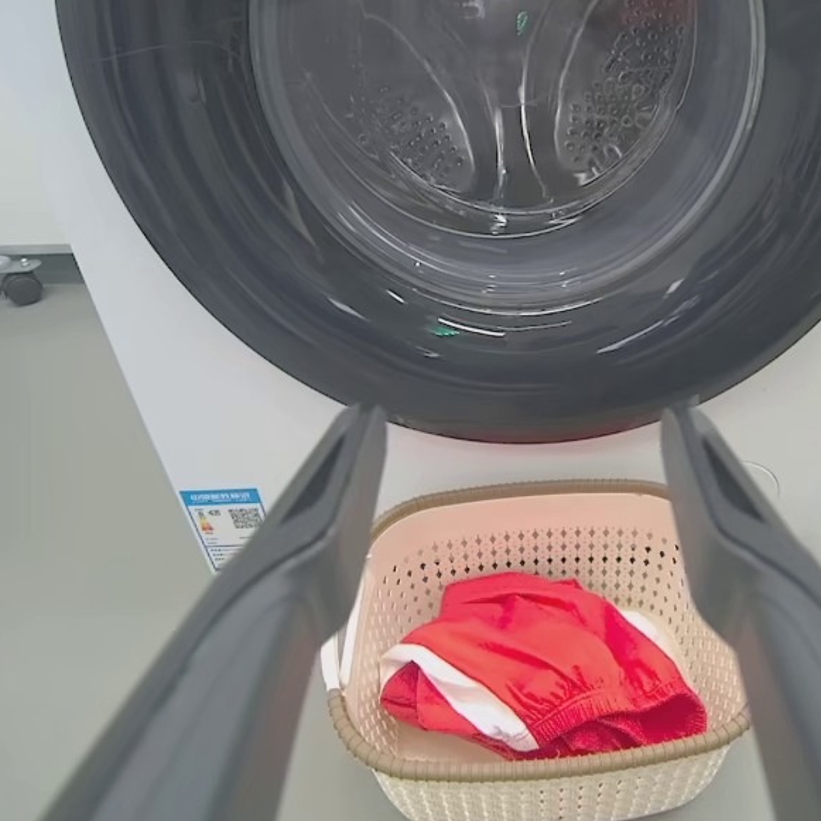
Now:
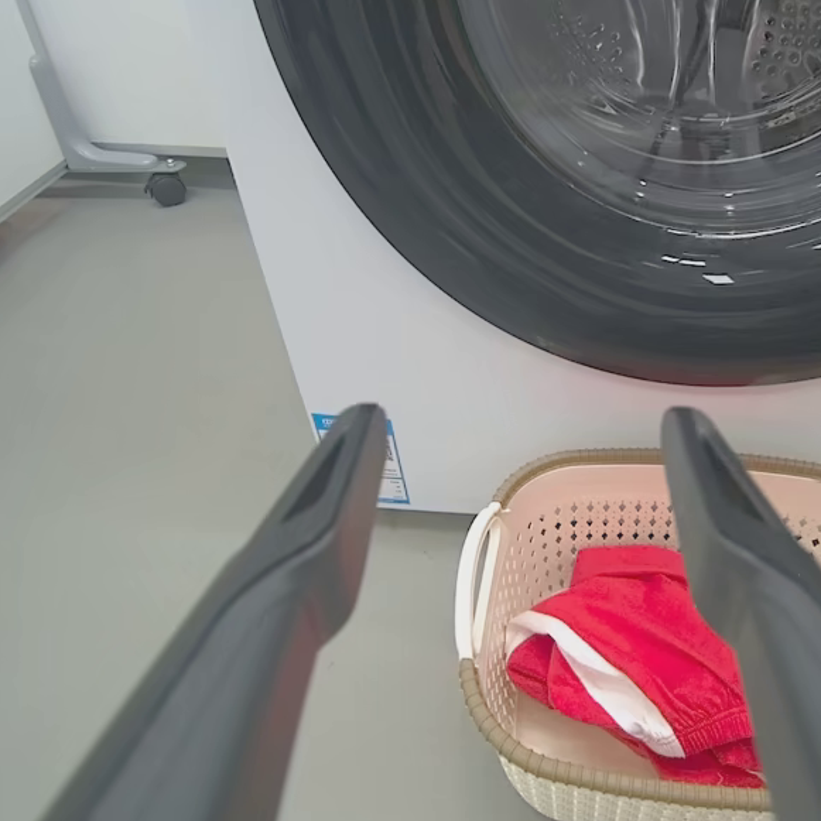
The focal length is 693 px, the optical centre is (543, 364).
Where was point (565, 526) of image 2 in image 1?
[429, 566]
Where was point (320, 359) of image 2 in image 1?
[181, 446]
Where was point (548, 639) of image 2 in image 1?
[414, 665]
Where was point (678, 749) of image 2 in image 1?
[532, 741]
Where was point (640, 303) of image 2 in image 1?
[461, 364]
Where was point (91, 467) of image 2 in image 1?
out of view
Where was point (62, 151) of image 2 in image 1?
out of view
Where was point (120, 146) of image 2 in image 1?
out of view
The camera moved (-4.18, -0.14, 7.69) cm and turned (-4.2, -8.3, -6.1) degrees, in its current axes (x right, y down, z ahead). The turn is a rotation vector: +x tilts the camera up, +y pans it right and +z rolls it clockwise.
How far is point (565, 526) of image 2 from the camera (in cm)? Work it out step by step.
Match in image 1: (429, 566)
Lens distortion: small
Corrected for the turn = (429, 566) rotated by (4.2, 8.3, 6.1) degrees = (514, 502)
Parallax in x = 514 − 565 = -51 px
Pixels from centre = 514 − 543 = -29 px
Depth = (focal length × move right − pixels from centre × move ahead) ÷ parallax = (693 × (-4.18) − (-29) × 7.69) ÷ (-51) = (-2896.74 − (-223.01)) ÷ (-51) = -2673.73 ÷ (-51) = 52.4 cm
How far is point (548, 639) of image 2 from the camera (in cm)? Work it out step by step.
Match in image 1: (414, 665)
Lens distortion: small
Corrected for the turn = (414, 665) rotated by (4.2, 8.3, 6.1) degrees = (491, 592)
Parallax in x = 491 − 548 = -57 px
Pixels from centre = 491 − 543 = -52 px
Depth = (focal length × move right − pixels from centre × move ahead) ÷ parallax = (693 × (-4.18) − (-52) × 7.69) ÷ (-57) = (-2896.74 − (-399.88)) ÷ (-57) = -2496.86 ÷ (-57) = 43.8 cm
